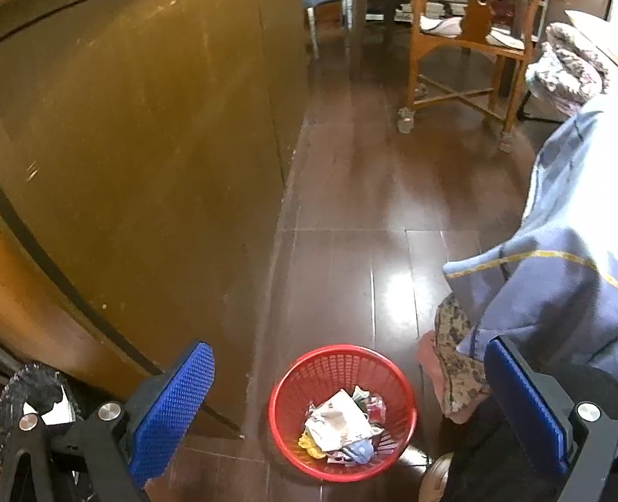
Operator: Tell me: the spot at (x=577, y=322) or the spot at (x=470, y=34), which is nearer the camera?
Robot: The spot at (x=577, y=322)
Operator: From the spot at (x=369, y=439), how far is the spot at (x=309, y=233)?
Robot: About 0.562 m
Operator: Between the spot at (x=369, y=439) and the spot at (x=596, y=83), which is nearer the lens?
Robot: The spot at (x=369, y=439)
